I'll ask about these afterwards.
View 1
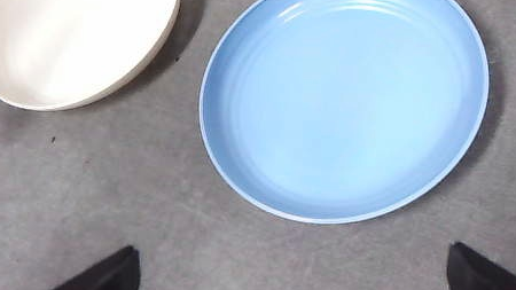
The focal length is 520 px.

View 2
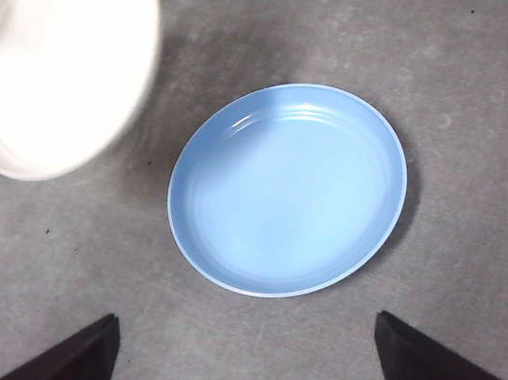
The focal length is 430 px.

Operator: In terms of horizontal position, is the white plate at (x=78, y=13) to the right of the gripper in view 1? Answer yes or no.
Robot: No.
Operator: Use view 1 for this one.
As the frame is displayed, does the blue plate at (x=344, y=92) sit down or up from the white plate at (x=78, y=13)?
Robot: Down.
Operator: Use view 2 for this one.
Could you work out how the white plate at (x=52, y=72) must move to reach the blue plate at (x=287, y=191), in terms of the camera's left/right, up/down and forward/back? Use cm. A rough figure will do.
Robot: Right: 19 cm, then down: 9 cm, then forward: 2 cm.
